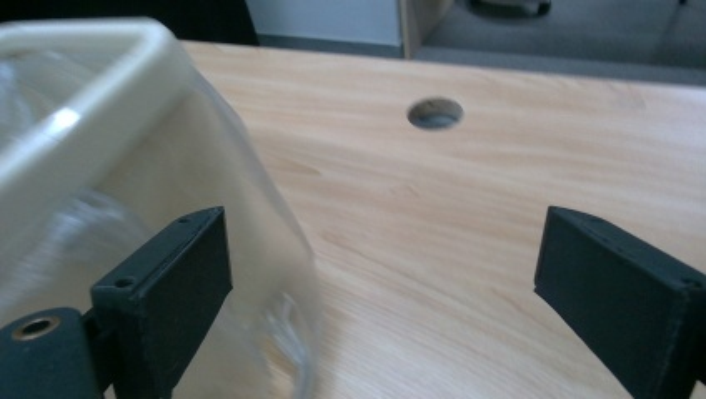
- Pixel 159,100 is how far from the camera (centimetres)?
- About 12.4 centimetres from the camera.
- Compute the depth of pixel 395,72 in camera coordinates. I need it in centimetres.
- The camera is 38.7 centimetres from pixel 395,72.
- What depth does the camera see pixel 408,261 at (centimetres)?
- I'd say 23.1 centimetres.
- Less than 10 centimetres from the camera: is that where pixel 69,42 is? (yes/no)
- no
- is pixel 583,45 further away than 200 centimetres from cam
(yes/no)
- no
